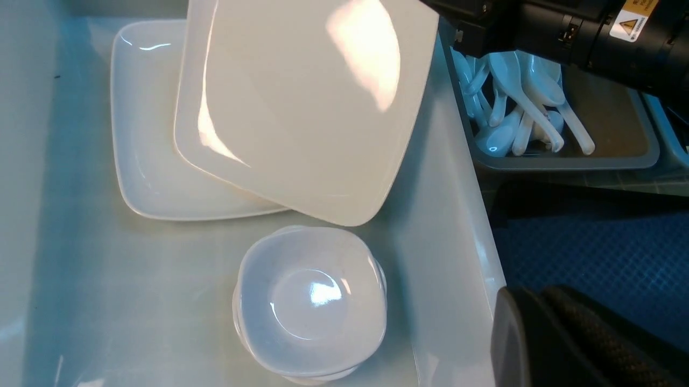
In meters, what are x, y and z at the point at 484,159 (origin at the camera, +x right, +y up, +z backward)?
(0.129, 0.037, -0.454)

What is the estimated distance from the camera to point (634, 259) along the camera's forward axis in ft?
1.78

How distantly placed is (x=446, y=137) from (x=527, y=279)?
8.09 inches

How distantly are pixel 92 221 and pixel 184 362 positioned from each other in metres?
0.16

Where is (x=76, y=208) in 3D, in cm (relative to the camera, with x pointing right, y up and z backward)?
(-25.5, -0.8, -46.2)

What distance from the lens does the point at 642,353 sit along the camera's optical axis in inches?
3.39

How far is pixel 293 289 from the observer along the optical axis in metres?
0.44

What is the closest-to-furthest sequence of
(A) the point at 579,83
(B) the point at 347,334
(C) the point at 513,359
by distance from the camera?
(C) the point at 513,359 < (B) the point at 347,334 < (A) the point at 579,83

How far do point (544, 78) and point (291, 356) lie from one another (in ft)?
1.42

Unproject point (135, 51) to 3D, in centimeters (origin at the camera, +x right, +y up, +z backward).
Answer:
(-21.5, 15.1, -49.8)

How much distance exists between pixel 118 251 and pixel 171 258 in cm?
4.8

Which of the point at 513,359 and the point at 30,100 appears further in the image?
the point at 30,100

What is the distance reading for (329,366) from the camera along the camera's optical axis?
0.39 metres

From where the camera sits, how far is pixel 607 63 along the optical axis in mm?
289

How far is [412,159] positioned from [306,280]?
0.15m

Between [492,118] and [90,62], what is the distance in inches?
17.58

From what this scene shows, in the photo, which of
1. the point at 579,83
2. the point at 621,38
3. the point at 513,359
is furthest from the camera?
the point at 579,83

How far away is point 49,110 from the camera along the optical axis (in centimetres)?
49.5

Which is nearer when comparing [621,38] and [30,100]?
[621,38]

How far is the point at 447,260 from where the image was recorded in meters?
0.40

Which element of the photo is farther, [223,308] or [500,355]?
[223,308]

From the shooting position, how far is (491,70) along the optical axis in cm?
57.7

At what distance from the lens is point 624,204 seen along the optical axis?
0.57 meters
